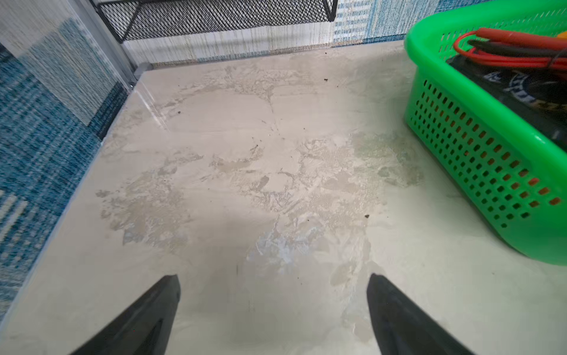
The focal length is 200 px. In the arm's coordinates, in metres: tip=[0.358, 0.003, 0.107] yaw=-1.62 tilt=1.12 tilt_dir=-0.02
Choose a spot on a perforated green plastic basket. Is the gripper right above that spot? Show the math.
Perforated green plastic basket: pixel (506, 165)
Spot straight below the gripper: (281, 305)
Error right in the image ≈ 0.173 m
Error up in the image ≈ 0.076 m
Image right, in the arm's axes = (cos(yaw), sin(yaw)) = (cos(-1.62), sin(-1.62)) = (-0.049, -0.999)
Image up, in the arm's axes = (-sin(yaw), cos(yaw)) = (0.999, -0.049)
Move = error right × image right + error up × image up = 0.173 × (-0.049, -0.999) + 0.076 × (0.999, -0.049) = (0.067, -0.177) m
Goal = tip + move = (0.358, 0.003) + (0.067, -0.177) = (0.425, -0.174) m
Distance to move = √(0.067² + (-0.177)²) = 0.189 m
Lined up (within 0.02 m)? 0.189 ≥ 0.02, so no
